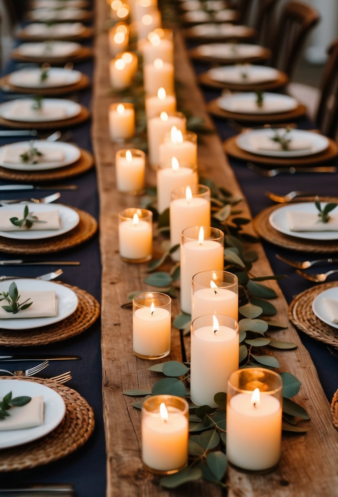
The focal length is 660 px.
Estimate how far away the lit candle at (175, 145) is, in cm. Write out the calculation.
Edges: (172, 126), (195, 169)
Real size ≈ 13.8 cm
Apparent size = √((195 − 172)² + (169 − 126)²) = 49 px
Depth = focal length × real size ÷ apparent size = 660 × 13.8 ÷ 49 = 185.9 cm
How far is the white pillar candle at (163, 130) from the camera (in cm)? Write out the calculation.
Edges: (185, 117), (149, 159)
Real size ≈ 17.4 cm
Apparent size = √((185 − 149)² + (159 − 117)²) = 55 px
Depth = focal length × real size ÷ apparent size = 660 × 17.4 ÷ 55 = 208.8 cm
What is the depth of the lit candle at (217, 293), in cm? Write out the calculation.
Edges: (214, 270), (214, 314)
Real size ≈ 7.6 cm
Apparent size = 314 − 270 = 44 px
Depth = focal length × real size ÷ apparent size = 660 × 7.6 ÷ 44 = 114.0 cm
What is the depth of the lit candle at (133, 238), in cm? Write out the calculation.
Edges: (135, 208), (135, 262)
Real size ≈ 12.8 cm
Apparent size = 262 − 208 = 54 px
Depth = focal length × real size ÷ apparent size = 660 × 12.8 ÷ 54 = 156.4 cm
